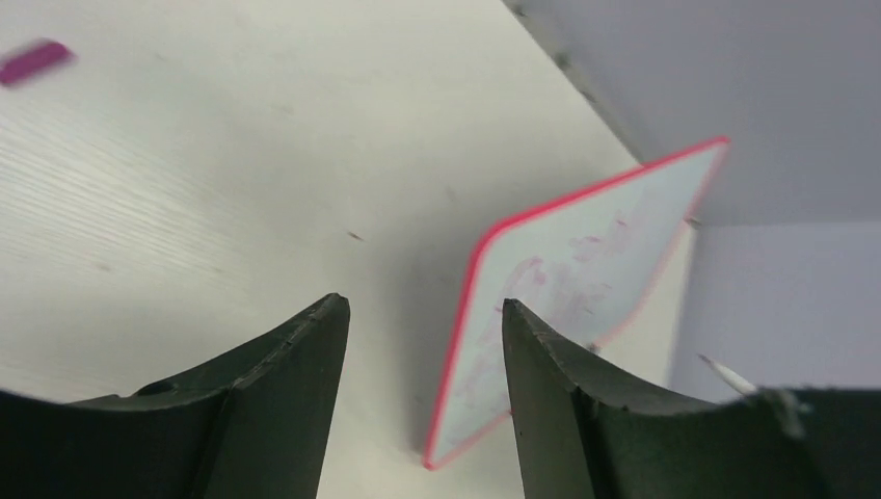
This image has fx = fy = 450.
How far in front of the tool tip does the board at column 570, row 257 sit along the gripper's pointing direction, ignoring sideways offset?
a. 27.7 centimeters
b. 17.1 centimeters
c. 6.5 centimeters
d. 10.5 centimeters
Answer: b
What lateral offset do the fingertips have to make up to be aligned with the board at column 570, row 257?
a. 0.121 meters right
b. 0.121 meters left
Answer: a
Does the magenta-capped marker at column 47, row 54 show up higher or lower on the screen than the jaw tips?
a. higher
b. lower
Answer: a
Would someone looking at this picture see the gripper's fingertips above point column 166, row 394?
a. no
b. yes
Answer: b
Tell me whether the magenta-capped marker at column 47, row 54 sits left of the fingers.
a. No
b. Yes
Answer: b
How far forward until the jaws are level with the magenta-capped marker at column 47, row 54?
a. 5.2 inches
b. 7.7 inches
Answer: b
